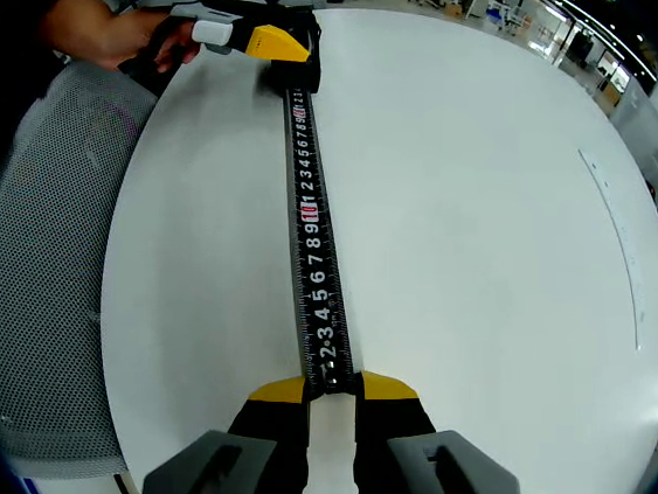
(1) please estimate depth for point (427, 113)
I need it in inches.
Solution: 7.4 inches.
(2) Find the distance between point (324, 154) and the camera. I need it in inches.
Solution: 6.8 inches.
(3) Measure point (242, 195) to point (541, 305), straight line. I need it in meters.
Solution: 0.234 meters.
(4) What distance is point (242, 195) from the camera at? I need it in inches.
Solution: 6.4 inches.
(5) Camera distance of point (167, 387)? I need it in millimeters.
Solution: 121 millimeters.
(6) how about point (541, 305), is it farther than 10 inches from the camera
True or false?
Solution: False.
